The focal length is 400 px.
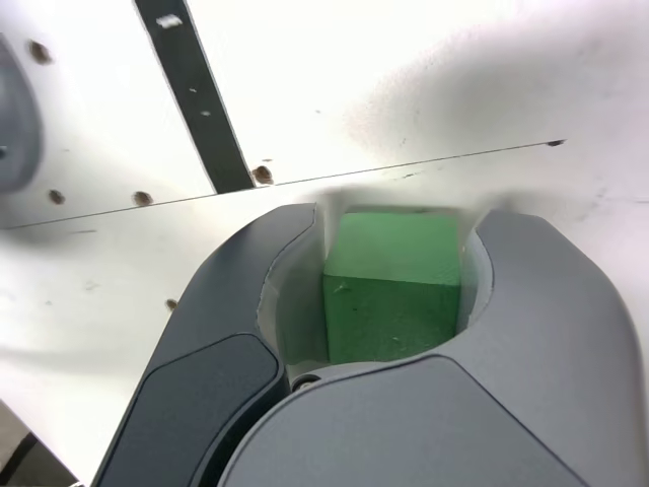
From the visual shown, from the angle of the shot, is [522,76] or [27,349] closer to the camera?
[522,76]

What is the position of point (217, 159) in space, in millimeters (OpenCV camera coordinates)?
(-44, -36, 169)

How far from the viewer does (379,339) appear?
12.1cm

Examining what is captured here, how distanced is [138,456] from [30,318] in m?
0.263

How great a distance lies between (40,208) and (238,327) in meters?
0.189

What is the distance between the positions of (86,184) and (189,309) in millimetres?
145

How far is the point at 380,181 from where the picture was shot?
0.520ft

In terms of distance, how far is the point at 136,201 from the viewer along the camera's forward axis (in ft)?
0.625

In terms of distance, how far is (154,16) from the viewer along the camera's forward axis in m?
0.144

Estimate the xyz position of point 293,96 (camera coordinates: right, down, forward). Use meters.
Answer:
(-0.010, -0.055, 0.149)

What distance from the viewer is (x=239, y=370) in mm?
69

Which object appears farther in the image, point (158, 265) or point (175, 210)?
point (158, 265)

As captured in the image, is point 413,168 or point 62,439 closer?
point 413,168

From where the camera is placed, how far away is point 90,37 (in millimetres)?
153

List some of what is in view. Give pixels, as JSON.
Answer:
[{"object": "green cube", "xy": [390, 284]}]

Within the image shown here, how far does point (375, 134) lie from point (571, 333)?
10.4 cm

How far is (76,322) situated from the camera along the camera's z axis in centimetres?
25.3

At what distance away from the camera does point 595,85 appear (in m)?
0.126
